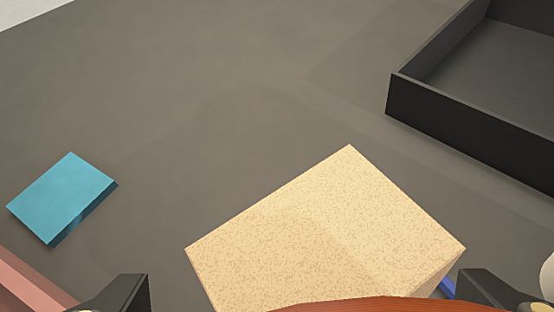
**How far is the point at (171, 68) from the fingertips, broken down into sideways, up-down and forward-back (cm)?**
10 cm left, 6 cm up and 27 cm forward

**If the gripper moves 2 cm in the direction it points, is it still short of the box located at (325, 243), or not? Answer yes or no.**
Yes

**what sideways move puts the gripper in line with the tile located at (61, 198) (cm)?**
16 cm left

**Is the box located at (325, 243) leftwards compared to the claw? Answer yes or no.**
No

